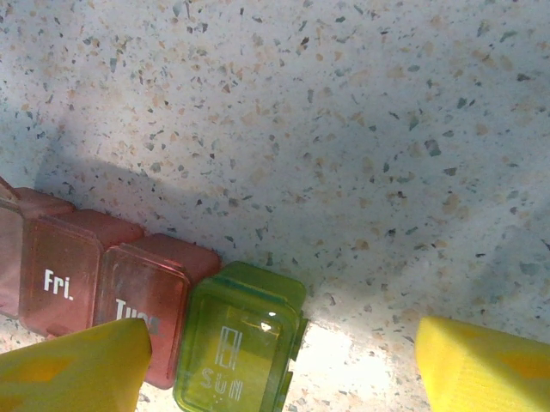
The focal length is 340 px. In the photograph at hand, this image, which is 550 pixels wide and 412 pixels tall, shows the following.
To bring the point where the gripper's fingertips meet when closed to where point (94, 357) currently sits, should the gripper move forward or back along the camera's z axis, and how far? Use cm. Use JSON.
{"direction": "back", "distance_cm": 2.4}

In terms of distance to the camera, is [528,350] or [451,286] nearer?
[528,350]

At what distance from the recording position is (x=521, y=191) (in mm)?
84

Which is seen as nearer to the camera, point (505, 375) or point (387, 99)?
point (505, 375)

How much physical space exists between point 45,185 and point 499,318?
0.155m

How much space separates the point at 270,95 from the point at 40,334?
10.3 cm

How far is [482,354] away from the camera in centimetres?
6.8

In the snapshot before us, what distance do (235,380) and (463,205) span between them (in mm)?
76

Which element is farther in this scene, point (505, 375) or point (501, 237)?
point (501, 237)

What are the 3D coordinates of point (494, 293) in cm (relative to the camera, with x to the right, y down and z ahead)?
(5.9, 2.3, 9.0)

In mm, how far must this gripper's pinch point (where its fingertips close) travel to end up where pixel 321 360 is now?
23

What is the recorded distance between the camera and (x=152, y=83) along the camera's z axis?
106 millimetres

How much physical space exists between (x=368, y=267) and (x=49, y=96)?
122mm

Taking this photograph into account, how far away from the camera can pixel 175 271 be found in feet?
0.292

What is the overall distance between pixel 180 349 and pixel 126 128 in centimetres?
7.2

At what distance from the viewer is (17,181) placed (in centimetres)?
12.7

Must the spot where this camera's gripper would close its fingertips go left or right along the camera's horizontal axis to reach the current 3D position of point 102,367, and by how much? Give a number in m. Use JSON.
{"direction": "left", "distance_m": 0.038}

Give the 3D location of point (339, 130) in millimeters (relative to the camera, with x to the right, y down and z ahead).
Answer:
(17, -22, 93)

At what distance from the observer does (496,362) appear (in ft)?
0.213

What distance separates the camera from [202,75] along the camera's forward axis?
101mm

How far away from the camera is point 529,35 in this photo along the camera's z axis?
79 millimetres

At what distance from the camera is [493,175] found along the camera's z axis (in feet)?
0.280

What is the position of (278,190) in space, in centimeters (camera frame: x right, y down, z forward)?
(0.1, -0.6, 10.1)

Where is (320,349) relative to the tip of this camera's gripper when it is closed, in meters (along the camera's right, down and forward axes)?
(0.013, 0.010, 0.013)

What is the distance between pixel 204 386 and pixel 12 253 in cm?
7.2
